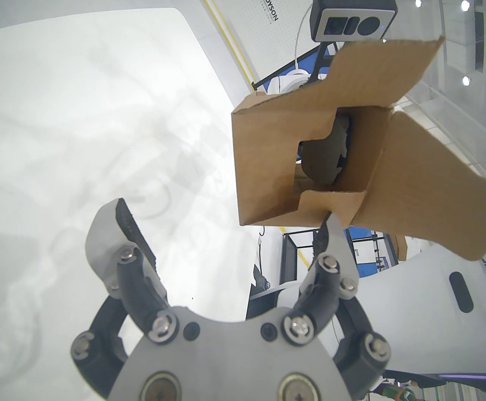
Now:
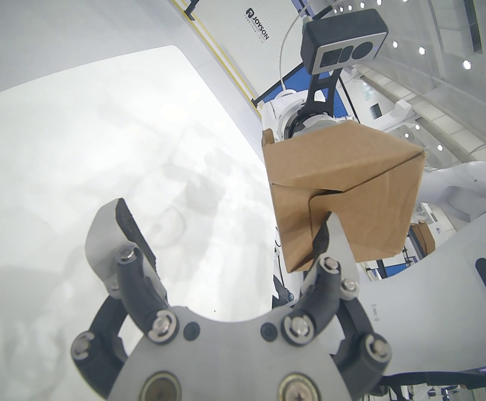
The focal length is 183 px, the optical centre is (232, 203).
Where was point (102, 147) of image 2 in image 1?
[84, 103]
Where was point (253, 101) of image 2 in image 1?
[253, 84]
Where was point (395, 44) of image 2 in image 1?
hidden
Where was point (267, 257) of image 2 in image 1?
[250, 246]
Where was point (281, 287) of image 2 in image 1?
[259, 275]
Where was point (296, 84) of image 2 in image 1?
hidden
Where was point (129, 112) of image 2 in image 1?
[120, 68]
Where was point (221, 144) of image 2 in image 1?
[217, 122]
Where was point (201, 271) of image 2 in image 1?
[184, 252]
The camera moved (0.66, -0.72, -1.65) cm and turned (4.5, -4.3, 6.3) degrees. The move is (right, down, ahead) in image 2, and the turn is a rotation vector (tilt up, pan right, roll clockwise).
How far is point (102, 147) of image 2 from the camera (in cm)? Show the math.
Same point in image 1: (84, 103)
Lens distortion: too large to triangulate
Estimated depth ≈ 25.2 cm
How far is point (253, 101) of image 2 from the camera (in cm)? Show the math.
Same point in image 1: (253, 84)
Lens distortion: small
With the camera's turn undone = (253, 84) rotated by (-4.5, 4.3, -6.3) degrees = (254, 100)
Parallax in x = 254 - 253 = 1 px, too small to triangulate
Estimated depth ≈ 278.4 cm
